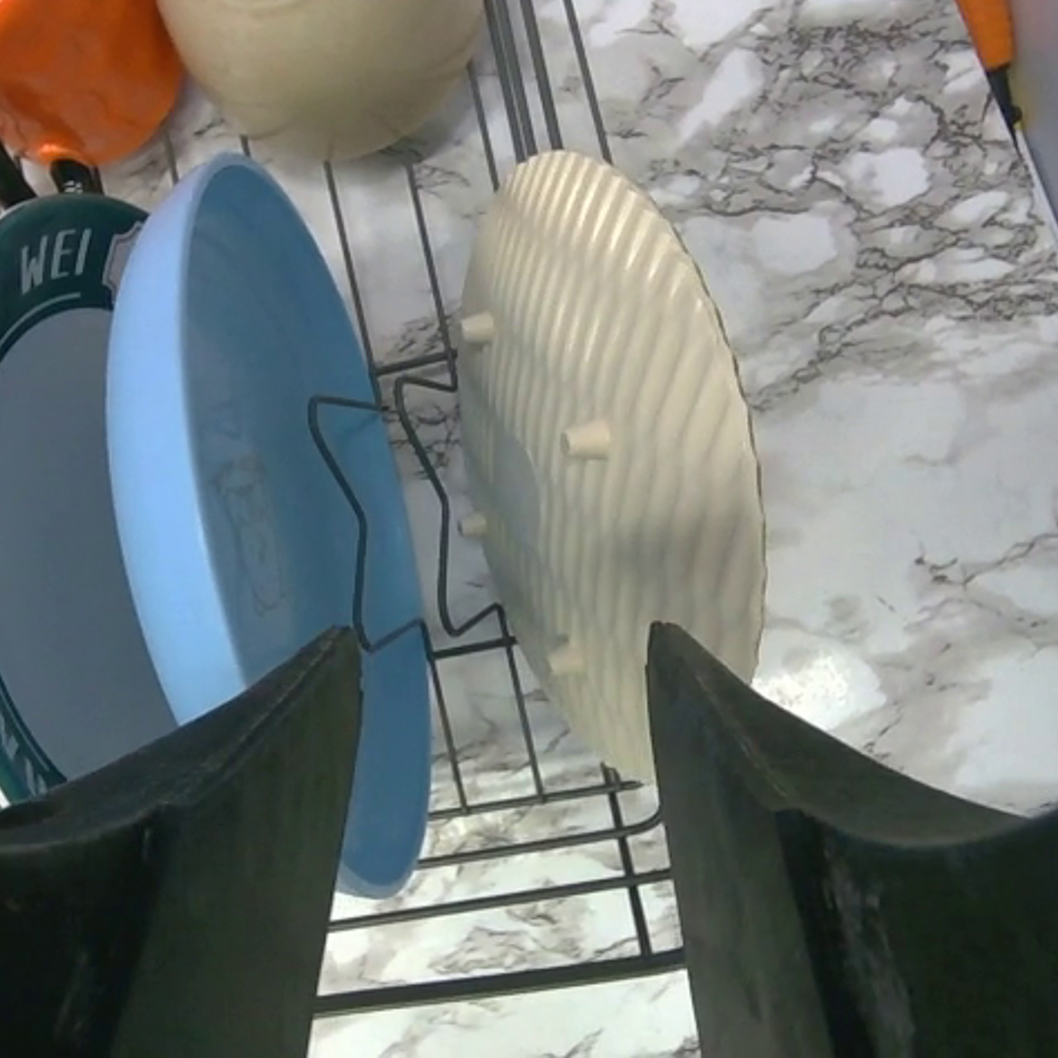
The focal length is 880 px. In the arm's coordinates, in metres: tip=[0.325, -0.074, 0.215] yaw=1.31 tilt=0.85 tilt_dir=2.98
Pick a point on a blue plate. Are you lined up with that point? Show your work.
Blue plate: pixel (235, 260)
Going straight down, the gripper lands at: (551, 591)
Offset right in the image ≈ -0.078 m
Offset up in the image ≈ 0.087 m
Image right, in the arm's axes = (cos(yaw), sin(yaw)) = (cos(1.31), sin(1.31)) = (0.258, 0.966)
Image up, in the arm's axes = (-sin(yaw), cos(yaw)) = (-0.966, 0.258)
Move = offset right × image right + offset up × image up = -0.078 × (0.258, 0.966) + 0.087 × (-0.966, 0.258) = (-0.104, -0.053) m
Goal = tip + move = (0.325, -0.074) + (-0.104, -0.053) = (0.221, -0.127) m
Length of the move = √((-0.104)² + (-0.053)²) = 0.117 m
Lined up (within 0.02 m)? 0.117 ≥ 0.02, so no
